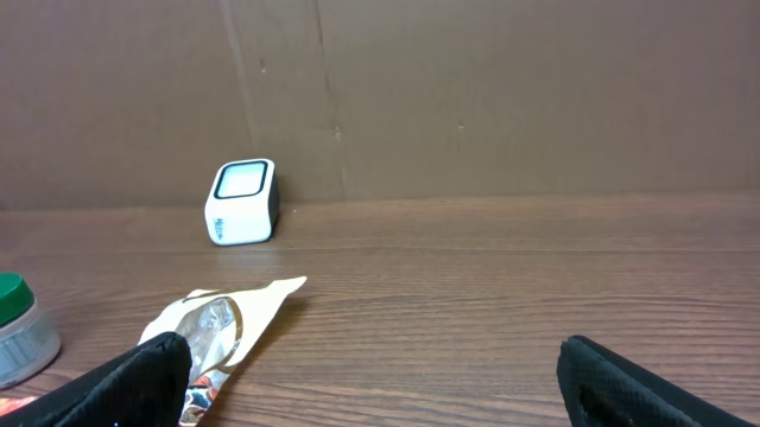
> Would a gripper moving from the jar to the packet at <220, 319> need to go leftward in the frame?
No.
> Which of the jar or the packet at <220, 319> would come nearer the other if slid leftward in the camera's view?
The packet.
